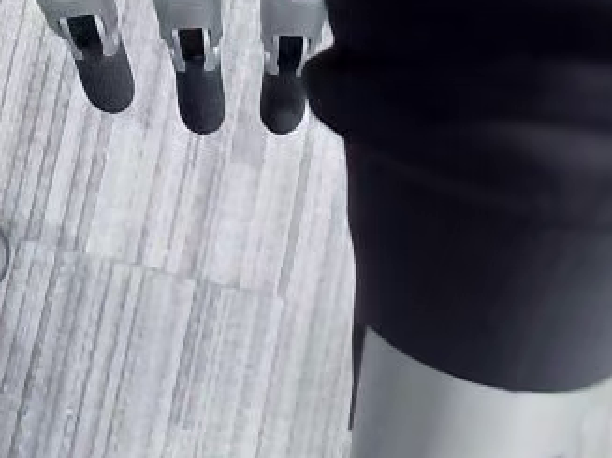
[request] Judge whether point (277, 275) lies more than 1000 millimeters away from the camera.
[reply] no
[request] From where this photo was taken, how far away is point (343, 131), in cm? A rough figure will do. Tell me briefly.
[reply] Measured from the camera, point (343, 131) is 7 centimeters away.
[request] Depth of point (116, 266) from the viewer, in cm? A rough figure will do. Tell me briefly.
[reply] The z-distance from the camera to point (116, 266) is 43 centimeters.
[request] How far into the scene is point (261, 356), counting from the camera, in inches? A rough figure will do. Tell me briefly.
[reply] The distance from the camera to point (261, 356) is 20 inches.
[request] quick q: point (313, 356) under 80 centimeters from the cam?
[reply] yes
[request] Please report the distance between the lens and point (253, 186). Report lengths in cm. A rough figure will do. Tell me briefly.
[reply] Along the camera's viewing axis, point (253, 186) is 49 centimeters out.
